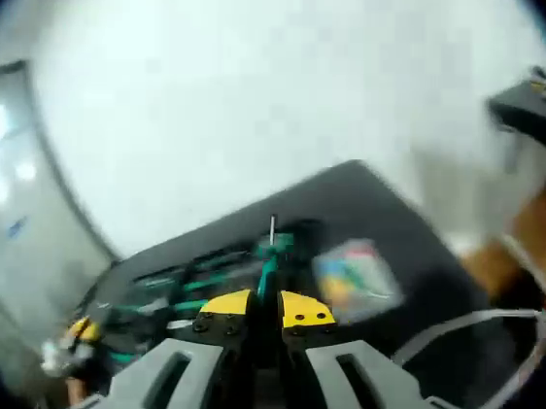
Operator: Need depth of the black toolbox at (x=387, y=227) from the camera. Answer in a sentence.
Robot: The black toolbox at (x=387, y=227) sits 28.0 centimetres from the camera.
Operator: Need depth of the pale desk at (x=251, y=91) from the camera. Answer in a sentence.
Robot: The pale desk at (x=251, y=91) sits 49.7 centimetres from the camera.
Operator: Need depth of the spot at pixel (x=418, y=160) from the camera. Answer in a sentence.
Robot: The spot at pixel (x=418, y=160) sits 54.9 centimetres from the camera.
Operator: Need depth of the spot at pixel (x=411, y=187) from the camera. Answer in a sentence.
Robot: The spot at pixel (x=411, y=187) sits 59.8 centimetres from the camera.
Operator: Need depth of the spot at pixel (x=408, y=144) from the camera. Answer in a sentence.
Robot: The spot at pixel (x=408, y=144) sits 52.8 centimetres from the camera.
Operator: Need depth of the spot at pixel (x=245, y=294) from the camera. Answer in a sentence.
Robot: The spot at pixel (x=245, y=294) sits 10.1 centimetres from the camera.
